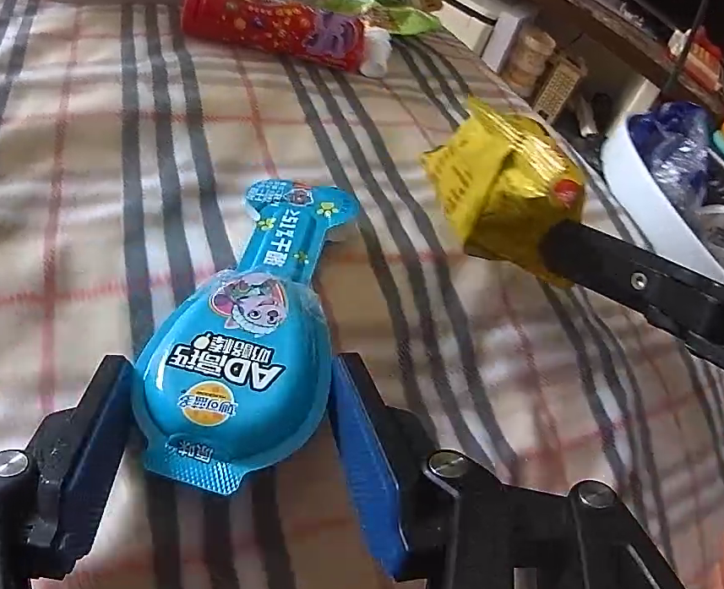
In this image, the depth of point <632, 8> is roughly forty-one inches.
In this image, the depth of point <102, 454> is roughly three inches.
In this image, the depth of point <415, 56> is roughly eleven inches.
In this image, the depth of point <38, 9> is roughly eight inches.
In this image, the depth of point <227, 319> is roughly five inches.
